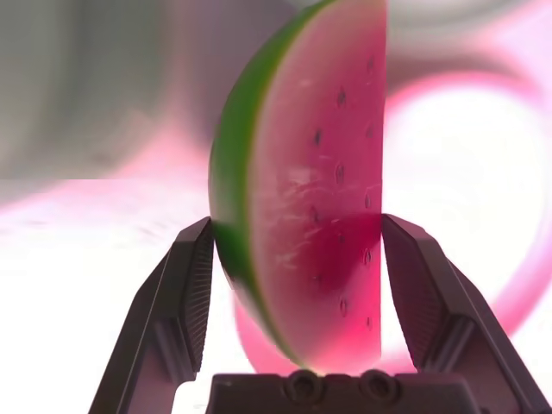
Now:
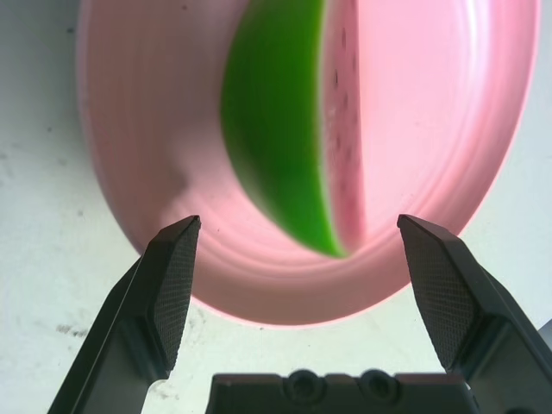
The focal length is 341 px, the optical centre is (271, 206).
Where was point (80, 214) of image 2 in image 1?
hidden
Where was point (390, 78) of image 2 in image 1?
[450, 238]
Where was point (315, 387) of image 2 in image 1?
on the gripper
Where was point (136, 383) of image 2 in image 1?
on the gripper
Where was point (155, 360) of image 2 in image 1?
on the gripper
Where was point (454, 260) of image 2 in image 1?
on the gripper
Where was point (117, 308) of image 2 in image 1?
on the gripper
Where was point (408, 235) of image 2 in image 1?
on the gripper
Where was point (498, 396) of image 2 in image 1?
on the gripper
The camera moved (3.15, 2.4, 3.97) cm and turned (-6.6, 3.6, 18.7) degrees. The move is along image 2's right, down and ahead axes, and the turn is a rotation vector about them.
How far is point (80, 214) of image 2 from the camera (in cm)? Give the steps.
Match in image 1: hidden, so can't triangulate
Depth ≈ 13.4 cm
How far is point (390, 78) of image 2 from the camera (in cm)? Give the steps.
Match in image 1: (450, 238)
Lens distortion: small
Without the rotation = (450, 238) rotated by (6.6, -3.6, -18.7) degrees = (419, 145)
Parallax in y = 145 - 78 = 67 px
Pixels from centre = 145 - 206 = -61 px
Depth = (focal length * move down - pixels from centre * move ahead) / parallax = (341 * 2.4 - (-61) * 3.97) / 67 = (818.4 - (-242.17)) / 67 = 1060.57 / 67 = 15.8 cm
